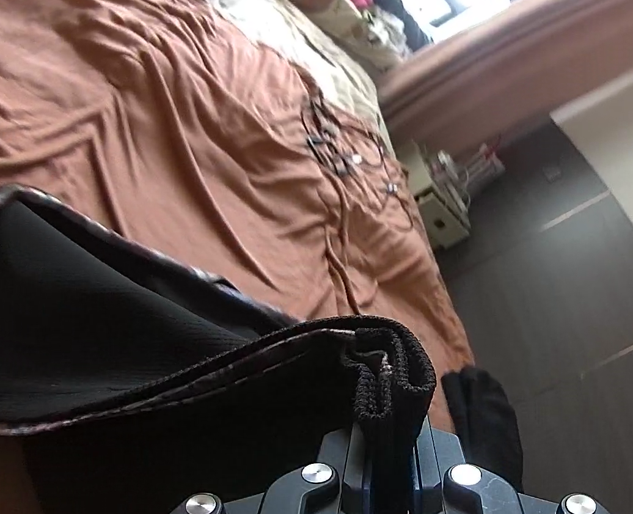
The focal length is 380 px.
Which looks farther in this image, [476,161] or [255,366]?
[476,161]

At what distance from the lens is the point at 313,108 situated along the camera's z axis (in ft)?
2.521

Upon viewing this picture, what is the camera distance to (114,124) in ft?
1.206

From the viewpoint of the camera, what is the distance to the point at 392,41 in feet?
4.953

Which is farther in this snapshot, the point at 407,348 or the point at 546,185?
the point at 546,185

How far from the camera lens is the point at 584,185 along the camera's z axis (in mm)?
1466

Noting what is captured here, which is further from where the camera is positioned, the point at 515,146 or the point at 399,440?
the point at 515,146

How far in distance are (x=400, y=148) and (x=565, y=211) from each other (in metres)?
0.864

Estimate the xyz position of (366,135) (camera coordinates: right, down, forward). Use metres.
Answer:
(0.123, -0.322, 0.950)

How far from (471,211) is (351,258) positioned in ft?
4.878

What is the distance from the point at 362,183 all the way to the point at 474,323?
3.828 ft

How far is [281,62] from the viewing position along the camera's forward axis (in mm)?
786

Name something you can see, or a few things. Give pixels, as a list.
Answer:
- bed (97,80)
- black pants (97,341)

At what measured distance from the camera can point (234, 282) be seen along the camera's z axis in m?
0.392

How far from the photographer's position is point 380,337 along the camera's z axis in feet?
0.333

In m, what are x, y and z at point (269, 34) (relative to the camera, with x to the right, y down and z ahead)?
(-0.149, -0.591, 0.874)

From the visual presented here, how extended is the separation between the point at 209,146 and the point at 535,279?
1.529 meters

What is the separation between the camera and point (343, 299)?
0.525 metres
